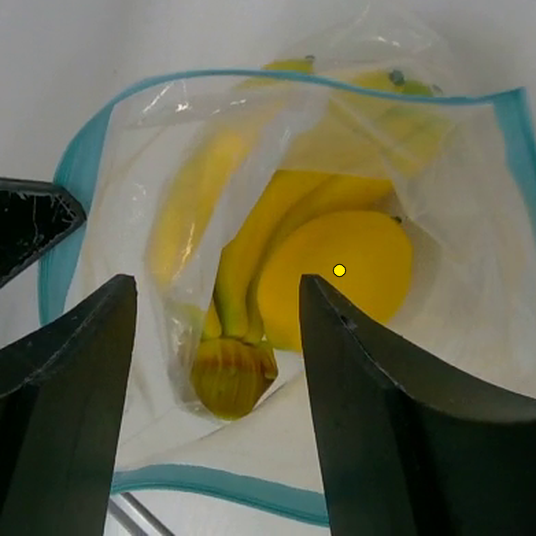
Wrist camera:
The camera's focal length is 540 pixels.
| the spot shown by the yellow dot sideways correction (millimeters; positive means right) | 57 |
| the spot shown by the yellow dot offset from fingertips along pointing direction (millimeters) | 66 |
